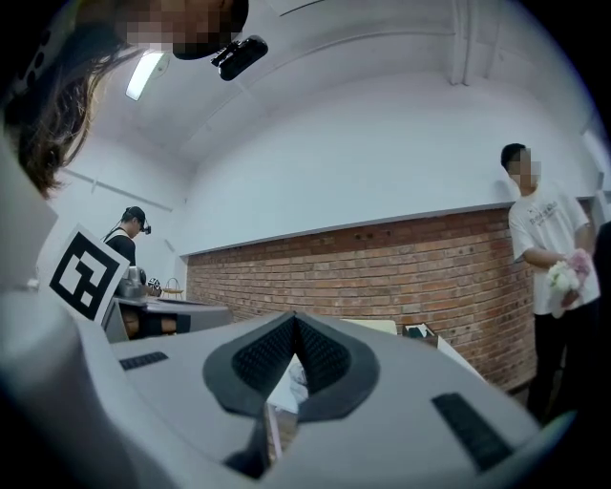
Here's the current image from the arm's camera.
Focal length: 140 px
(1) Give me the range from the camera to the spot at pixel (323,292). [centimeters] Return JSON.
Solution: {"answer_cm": 91.5}
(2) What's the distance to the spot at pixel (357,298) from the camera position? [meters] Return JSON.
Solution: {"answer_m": 0.812}
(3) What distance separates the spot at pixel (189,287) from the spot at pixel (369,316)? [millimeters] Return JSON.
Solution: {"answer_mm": 2209}
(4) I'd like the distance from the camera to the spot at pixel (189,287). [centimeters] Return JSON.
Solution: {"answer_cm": 171.4}
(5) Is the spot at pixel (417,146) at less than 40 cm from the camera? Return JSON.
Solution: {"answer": false}
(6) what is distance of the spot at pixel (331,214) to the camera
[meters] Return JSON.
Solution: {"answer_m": 0.845}
